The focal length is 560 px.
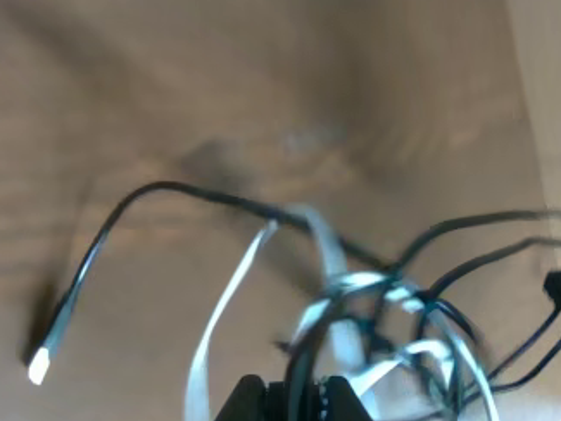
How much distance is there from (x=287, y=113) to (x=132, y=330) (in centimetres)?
21.6

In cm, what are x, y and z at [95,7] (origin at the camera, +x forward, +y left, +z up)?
(34.9, 11.4, 12.5)

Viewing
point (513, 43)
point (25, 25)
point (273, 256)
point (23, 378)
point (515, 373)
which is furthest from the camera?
point (513, 43)

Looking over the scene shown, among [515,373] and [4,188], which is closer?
[4,188]

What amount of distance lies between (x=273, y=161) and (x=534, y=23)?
58.3 centimetres

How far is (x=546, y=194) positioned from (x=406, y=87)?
389 mm

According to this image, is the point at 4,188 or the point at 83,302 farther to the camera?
the point at 83,302

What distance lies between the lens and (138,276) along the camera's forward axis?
0.351m

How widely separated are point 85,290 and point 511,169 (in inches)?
24.98

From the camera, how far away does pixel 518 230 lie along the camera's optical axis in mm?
773

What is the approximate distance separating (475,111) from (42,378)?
599mm

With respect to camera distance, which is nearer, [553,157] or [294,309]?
[294,309]

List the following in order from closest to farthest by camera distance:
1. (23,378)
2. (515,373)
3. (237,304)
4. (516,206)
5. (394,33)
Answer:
(23,378) → (237,304) → (394,33) → (515,373) → (516,206)

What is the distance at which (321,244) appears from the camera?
475 millimetres

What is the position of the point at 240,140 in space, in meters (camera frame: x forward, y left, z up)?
(0.423, 0.030, 0.052)

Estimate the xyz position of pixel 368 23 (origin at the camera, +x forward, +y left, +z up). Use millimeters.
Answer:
(562, -89, 189)

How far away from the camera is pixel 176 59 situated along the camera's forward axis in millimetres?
389

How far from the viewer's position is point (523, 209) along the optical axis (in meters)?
0.791

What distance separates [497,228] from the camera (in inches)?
28.49

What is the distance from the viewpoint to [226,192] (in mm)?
408

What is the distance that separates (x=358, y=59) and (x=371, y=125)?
65 mm

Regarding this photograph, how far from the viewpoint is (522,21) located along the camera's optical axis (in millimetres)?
825

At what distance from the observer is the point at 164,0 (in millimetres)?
387
